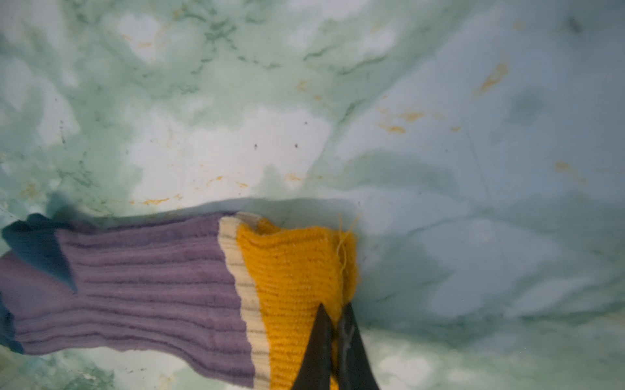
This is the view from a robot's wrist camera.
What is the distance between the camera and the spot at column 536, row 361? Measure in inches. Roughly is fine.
Roughly 3 inches from the viewpoint.

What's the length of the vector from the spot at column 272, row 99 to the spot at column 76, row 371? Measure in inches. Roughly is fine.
Around 12 inches, point to point.

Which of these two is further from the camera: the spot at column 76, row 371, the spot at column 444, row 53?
The spot at column 76, row 371, I'd say.

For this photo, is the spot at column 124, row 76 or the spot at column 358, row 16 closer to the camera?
The spot at column 358, row 16 is nearer.

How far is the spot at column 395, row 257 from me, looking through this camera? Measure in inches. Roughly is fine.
Its depth is about 3 inches.

